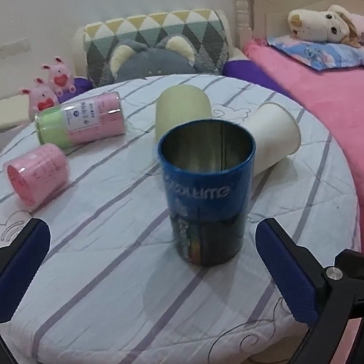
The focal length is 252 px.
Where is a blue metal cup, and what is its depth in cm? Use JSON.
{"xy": [205, 194], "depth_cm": 14.6}
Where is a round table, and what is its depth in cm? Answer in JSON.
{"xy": [115, 287], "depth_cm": 18.9}
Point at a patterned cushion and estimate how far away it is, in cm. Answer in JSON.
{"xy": [156, 43], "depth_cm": 104.7}
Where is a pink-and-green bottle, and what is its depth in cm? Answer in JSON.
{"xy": [81, 121], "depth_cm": 34.6}
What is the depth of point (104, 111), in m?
0.350
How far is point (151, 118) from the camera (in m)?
0.415
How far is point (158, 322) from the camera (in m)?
0.160
